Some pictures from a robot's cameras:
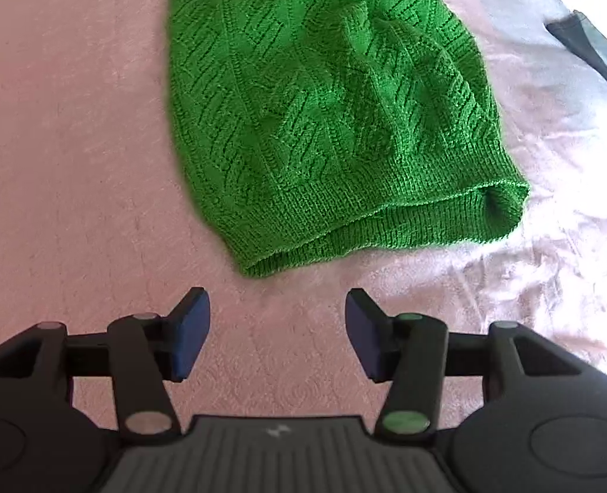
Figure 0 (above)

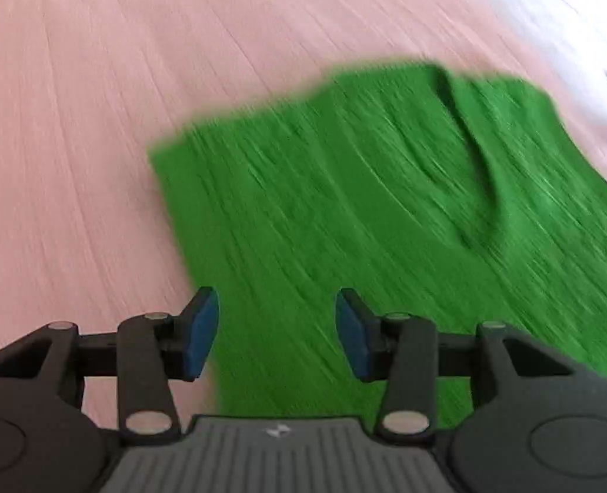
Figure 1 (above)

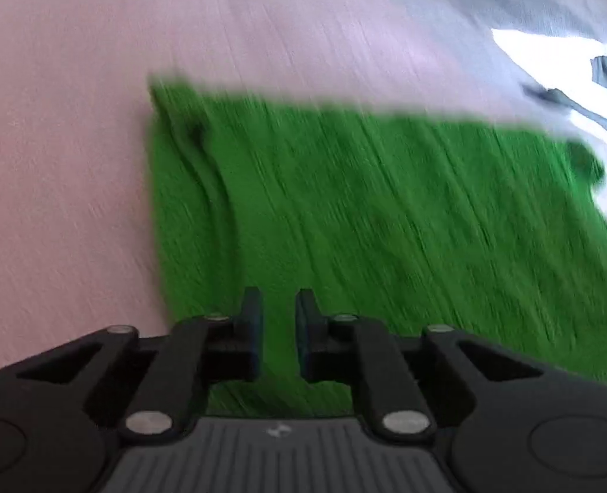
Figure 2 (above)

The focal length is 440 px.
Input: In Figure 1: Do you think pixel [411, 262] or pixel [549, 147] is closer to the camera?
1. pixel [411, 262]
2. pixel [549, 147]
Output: 1
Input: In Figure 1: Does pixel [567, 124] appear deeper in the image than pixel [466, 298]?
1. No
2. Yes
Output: 2
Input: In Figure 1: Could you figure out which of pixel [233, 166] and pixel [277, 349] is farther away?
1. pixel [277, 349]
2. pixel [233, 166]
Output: 2
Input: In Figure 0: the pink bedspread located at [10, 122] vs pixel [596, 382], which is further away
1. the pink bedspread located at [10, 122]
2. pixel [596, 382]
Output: 1
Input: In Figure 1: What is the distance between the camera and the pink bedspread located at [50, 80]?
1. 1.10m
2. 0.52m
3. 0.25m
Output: 3
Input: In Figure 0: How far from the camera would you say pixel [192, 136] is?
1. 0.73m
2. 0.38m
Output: 2
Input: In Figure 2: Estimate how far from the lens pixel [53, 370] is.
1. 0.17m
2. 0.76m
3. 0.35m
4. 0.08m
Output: 4
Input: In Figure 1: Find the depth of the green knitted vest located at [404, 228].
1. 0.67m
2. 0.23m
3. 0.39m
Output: 2
